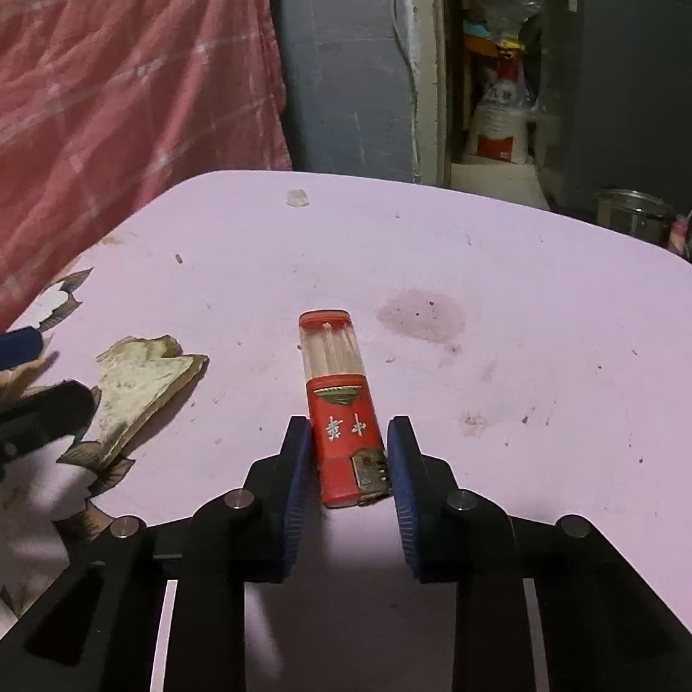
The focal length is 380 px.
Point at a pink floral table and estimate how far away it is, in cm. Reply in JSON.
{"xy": [563, 300], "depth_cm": 16.3}
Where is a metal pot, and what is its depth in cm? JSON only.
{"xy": [635, 213], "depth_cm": 65.4}
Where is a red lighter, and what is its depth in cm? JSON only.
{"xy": [341, 411], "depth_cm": 12.5}
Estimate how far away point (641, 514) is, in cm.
8.9
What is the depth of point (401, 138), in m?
0.613
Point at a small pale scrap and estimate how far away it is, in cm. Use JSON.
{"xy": [297, 198], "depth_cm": 24.9}
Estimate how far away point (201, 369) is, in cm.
15.6
